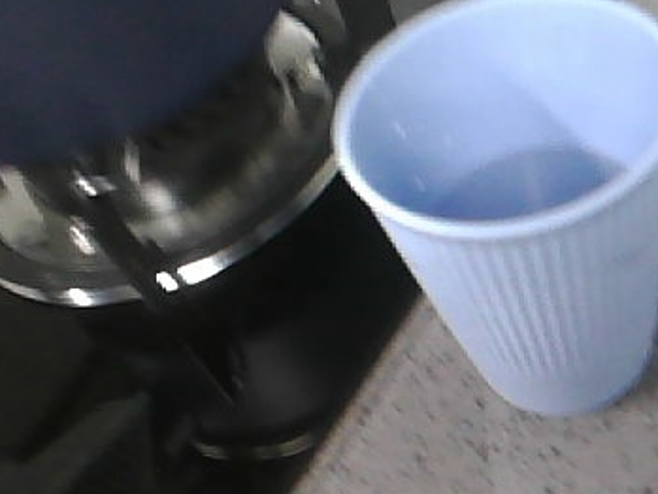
Q1. Measure the sideways offset of the light blue ribbed cup from the jaws. Use centimetres.
A1. Close to 1.8 cm right.

Q2. In the approach direction, what's the distance between the fingertips and the light blue ribbed cup in centimetres?
A2. About 15.4 cm along the axis.

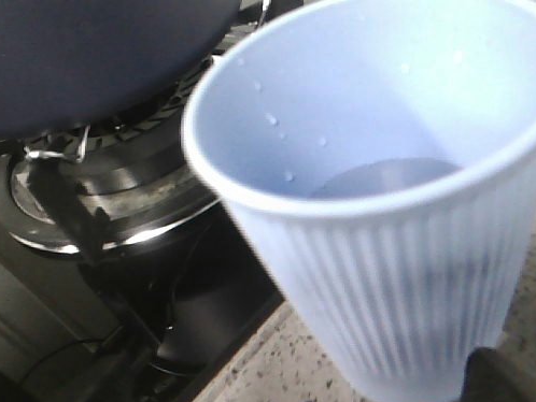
Q3. Measure the sideways offset of the cup from the jaws. Use centimetres.
A3. Close to 2.2 cm right.

Q4. In the approach direction, what's the distance between the fingertips and the cup in centimetres?
A4. About 6.3 cm along the axis.

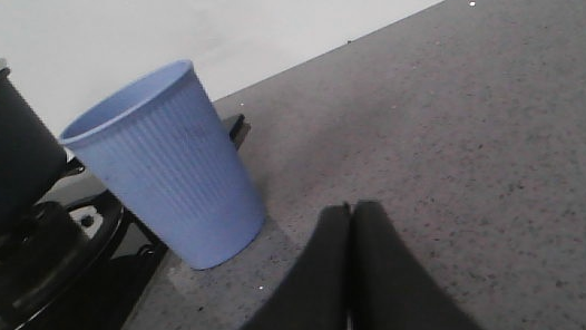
Q5. Measure the sideways offset of the light blue ribbed cup from the jaws. Use centimetres.
A5. Close to 10.1 cm left.

Q6. In the approach direction, what's the distance between the fingertips and the light blue ribbed cup in centimetres?
A6. About 15.7 cm along the axis.

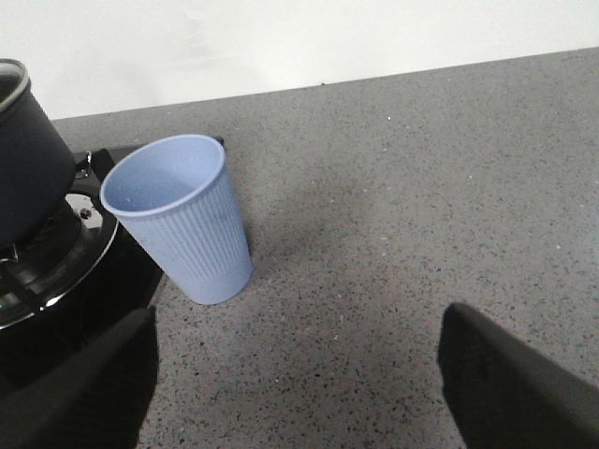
Q7. Measure the sideways offset of the light blue ribbed cup from the jaws. Use centimetres.
A7. Close to 9.6 cm left.

Q8. In the approach direction, what's the distance between the fingertips and the metal-rimmed lid seen at <11, 69> in centimetres?
A8. About 28.4 cm along the axis.

